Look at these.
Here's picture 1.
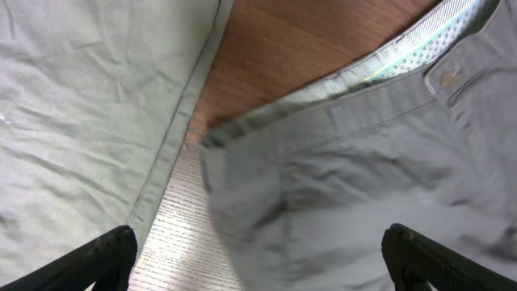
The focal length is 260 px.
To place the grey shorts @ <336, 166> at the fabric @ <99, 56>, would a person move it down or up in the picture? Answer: up
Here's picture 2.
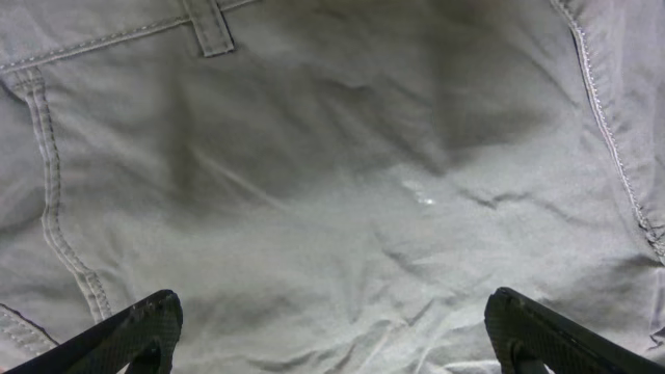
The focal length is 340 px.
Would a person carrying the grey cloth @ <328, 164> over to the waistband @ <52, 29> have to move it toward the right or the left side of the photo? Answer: left
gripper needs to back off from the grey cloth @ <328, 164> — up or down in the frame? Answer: down
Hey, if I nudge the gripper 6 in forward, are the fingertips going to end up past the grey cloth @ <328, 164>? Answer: yes
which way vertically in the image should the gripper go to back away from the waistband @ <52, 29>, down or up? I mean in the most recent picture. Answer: down
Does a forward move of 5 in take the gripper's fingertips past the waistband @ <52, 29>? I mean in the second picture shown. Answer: yes
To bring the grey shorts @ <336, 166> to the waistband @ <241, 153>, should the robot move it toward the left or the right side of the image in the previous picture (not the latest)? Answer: left
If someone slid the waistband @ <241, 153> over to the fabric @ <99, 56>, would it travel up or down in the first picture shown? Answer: up
